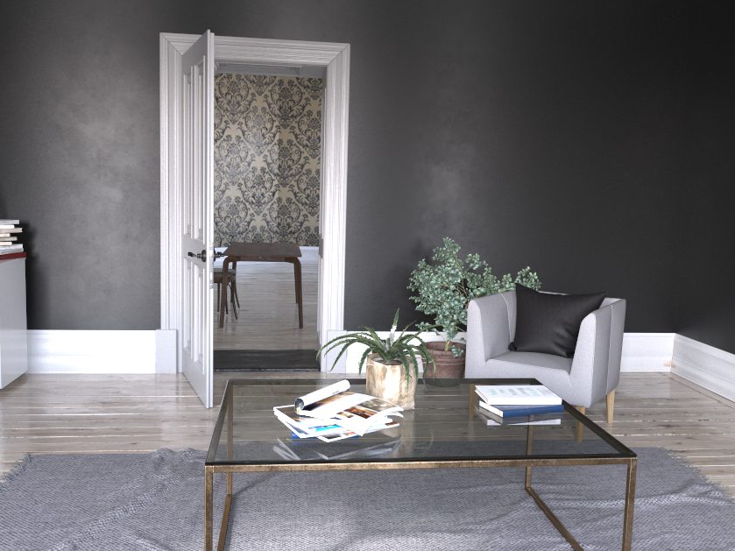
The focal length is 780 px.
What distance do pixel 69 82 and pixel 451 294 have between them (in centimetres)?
316

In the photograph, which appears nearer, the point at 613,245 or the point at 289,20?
the point at 289,20

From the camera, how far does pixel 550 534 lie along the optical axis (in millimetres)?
3262

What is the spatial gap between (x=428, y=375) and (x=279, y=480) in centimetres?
191

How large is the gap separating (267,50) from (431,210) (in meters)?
1.73

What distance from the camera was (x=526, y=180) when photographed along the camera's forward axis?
617 cm

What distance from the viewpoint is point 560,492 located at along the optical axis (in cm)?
373

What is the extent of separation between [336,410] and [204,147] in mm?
2736

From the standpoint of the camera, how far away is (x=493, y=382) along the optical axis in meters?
3.59

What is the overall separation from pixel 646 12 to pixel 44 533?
556 centimetres

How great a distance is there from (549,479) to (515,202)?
2800 mm

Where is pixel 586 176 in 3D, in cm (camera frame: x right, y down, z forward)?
(177, -80, 622)

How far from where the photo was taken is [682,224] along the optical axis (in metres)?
6.35

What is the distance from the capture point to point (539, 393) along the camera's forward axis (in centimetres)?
320

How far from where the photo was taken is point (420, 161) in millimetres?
6058

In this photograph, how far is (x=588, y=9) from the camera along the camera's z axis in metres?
6.07

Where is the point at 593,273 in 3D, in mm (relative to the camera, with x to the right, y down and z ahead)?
(1854, -14, 6315)

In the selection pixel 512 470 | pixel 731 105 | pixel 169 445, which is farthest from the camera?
pixel 731 105

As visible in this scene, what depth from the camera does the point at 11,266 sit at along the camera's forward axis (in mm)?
5438

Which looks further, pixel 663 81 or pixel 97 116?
pixel 663 81

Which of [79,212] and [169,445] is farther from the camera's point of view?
[79,212]

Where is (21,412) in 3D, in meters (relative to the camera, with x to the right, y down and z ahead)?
(-2.15, 0.85, 4.89)

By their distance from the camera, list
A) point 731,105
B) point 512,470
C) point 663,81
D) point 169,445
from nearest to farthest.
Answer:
point 512,470 → point 169,445 → point 731,105 → point 663,81
